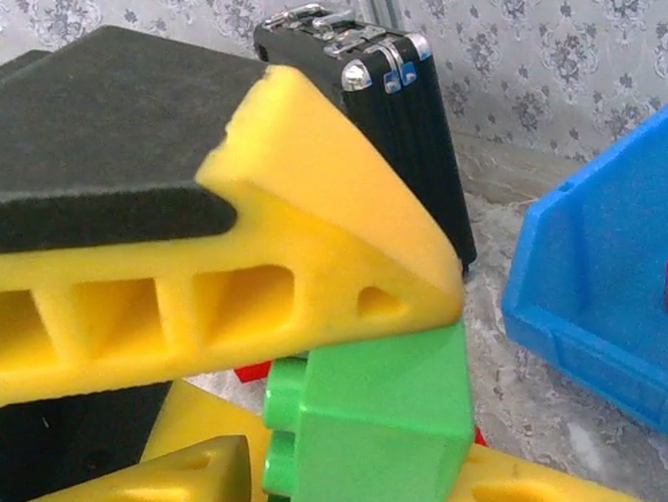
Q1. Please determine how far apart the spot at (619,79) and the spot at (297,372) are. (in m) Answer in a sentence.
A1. Measured in 3D, the distance from the spot at (619,79) to the spot at (297,372) is 0.536 m.

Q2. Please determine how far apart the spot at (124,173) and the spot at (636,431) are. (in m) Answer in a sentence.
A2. Measured in 3D, the distance from the spot at (124,173) to the spot at (636,431) is 0.352 m.

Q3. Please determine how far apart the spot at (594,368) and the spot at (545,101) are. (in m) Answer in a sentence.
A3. Measured in 3D, the distance from the spot at (594,368) to the spot at (545,101) is 0.362 m.

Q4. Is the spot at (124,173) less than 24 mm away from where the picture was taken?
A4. no

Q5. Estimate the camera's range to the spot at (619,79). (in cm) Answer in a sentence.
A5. The z-distance from the camera to the spot at (619,79) is 49.3 cm.

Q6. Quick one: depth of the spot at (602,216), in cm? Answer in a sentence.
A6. Relative to the camera, the spot at (602,216) sits at a depth of 36.0 cm.

